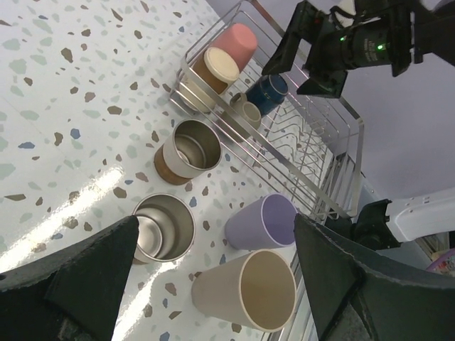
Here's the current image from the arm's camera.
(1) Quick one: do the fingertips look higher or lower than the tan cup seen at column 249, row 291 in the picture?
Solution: Higher
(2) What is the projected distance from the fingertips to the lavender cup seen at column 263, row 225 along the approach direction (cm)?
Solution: Around 11.2 cm
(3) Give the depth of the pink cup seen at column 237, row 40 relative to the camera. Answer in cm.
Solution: Around 44.7 cm
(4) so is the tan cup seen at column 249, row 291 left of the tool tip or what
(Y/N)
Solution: N
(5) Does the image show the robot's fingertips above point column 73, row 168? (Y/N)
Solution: N
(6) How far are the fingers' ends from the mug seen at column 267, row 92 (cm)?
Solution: Around 40.3 cm
